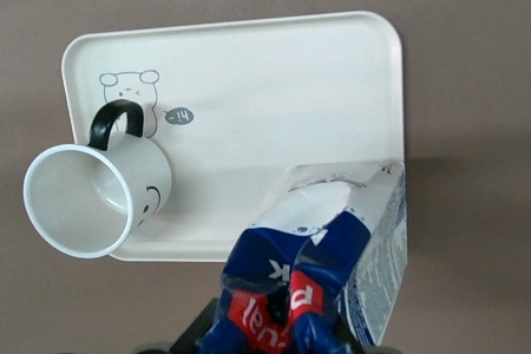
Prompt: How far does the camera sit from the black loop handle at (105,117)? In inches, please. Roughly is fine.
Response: About 14 inches

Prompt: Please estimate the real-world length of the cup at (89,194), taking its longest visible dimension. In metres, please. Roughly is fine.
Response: About 0.12 metres

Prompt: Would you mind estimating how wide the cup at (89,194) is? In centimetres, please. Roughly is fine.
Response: About 8 centimetres

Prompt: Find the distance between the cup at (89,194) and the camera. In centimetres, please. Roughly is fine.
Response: About 43 centimetres

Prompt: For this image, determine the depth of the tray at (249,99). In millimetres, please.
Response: About 408 millimetres

